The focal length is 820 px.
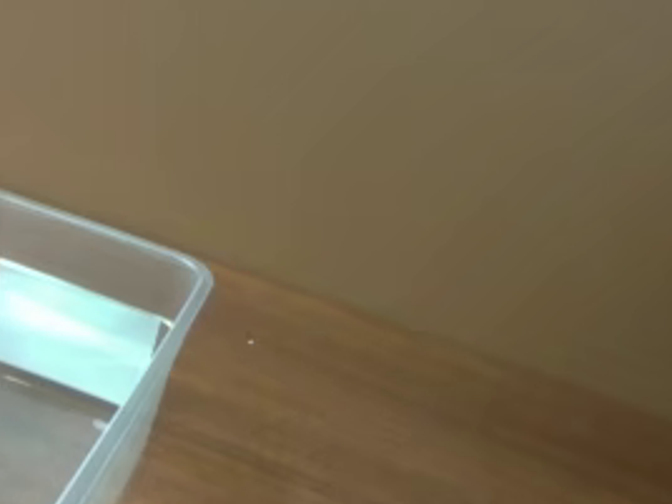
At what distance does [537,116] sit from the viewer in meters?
0.577

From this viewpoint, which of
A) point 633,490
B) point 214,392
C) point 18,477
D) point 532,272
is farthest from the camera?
point 532,272

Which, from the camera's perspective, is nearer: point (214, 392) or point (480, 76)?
point (214, 392)

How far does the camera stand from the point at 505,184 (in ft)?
1.951

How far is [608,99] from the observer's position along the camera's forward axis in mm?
568

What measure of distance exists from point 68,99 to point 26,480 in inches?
13.68

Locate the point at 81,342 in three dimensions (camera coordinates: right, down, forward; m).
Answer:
(-0.129, 0.046, 0.400)

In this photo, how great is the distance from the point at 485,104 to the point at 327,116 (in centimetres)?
10.9

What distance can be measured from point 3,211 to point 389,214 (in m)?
0.307

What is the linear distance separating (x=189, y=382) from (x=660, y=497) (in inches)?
12.07

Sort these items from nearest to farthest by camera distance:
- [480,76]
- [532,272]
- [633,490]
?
[633,490]
[480,76]
[532,272]

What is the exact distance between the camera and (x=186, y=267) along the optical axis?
37.9 centimetres

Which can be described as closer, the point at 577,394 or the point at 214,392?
the point at 214,392

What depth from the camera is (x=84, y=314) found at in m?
0.393

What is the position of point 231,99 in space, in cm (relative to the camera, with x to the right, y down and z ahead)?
(-7.7, -11.1, 59.7)

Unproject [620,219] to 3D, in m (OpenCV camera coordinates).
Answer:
(0.196, -0.022, 0.594)

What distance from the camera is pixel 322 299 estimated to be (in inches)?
24.94

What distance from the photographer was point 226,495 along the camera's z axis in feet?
1.280

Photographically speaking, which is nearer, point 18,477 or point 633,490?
point 18,477

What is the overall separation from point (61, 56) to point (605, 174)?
401 mm

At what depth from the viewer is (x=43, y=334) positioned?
0.400 meters

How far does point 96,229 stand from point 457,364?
1.037 feet

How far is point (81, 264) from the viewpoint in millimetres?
385
